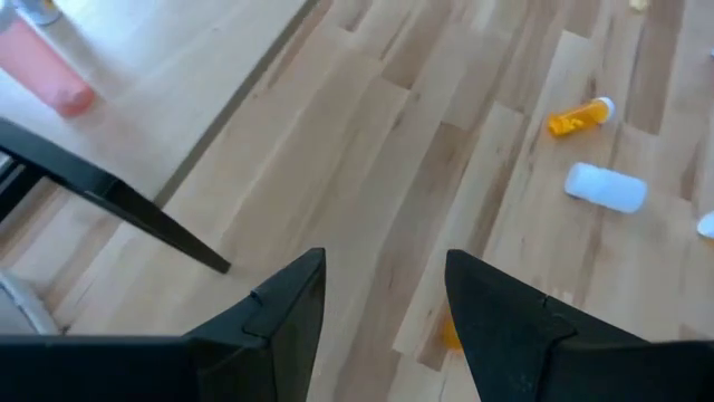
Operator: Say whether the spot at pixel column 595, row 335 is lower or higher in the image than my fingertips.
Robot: Lower.
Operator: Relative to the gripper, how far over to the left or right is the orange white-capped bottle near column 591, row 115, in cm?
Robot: Right by 23.4 centimetres.
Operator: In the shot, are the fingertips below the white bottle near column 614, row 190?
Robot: Yes.
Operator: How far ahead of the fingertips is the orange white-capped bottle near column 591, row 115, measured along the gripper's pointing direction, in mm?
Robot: 292 millimetres.
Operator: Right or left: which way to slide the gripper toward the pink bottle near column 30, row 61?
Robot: Left.
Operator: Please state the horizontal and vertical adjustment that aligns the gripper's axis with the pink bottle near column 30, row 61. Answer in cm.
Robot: Left by 16.6 centimetres and up by 6.1 centimetres.
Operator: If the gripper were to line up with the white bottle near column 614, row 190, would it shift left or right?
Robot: Right.
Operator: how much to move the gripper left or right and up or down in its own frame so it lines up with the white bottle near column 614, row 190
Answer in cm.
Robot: Right by 22.8 centimetres and down by 4.7 centimetres.
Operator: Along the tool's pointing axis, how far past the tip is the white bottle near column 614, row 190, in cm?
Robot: 22.5 centimetres.
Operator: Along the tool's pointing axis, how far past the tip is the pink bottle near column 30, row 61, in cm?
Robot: 8.5 centimetres.
